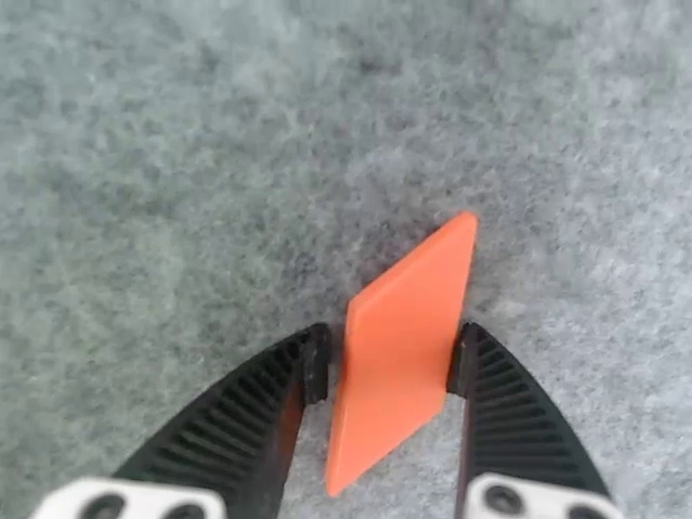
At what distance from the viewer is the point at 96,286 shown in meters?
0.10

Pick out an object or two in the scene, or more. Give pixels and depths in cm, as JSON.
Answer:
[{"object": "orange parallelogram", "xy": [401, 345], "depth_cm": 11.2}]

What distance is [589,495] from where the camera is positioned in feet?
0.24

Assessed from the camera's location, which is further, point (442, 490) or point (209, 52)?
point (442, 490)

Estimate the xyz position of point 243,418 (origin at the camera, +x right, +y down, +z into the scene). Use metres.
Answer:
(-0.019, 0.029, 0.091)

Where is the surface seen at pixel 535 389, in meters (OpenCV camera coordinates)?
(0.038, 0.026, 0.097)

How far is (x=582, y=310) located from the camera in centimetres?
12.6

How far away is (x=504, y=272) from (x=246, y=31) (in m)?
0.08

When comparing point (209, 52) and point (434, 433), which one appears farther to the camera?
point (434, 433)

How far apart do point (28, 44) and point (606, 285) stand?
139 mm

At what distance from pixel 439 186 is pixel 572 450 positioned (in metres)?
0.06

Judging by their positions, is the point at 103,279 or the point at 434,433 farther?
the point at 434,433

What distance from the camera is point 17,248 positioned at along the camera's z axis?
100 millimetres

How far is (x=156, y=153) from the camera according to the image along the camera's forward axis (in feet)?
0.33

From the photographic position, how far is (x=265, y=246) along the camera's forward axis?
4.28 inches

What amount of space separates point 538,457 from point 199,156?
0.09 meters

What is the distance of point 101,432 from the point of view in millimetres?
112

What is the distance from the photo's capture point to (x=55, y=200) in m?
0.10
